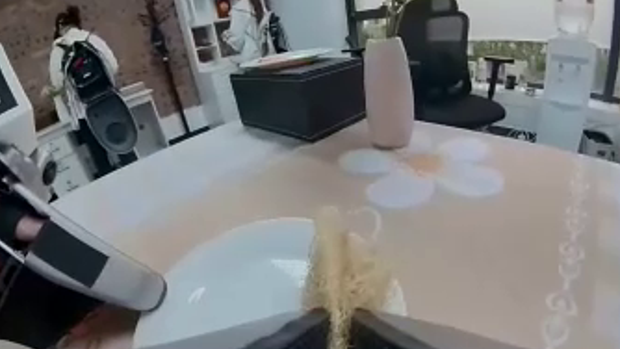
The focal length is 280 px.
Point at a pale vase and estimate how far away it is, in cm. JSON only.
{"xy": [385, 62], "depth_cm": 28.9}
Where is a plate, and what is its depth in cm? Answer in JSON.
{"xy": [296, 58], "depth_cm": 38.8}
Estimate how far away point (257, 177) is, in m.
0.310
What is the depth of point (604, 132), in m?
1.488
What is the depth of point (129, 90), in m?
2.194
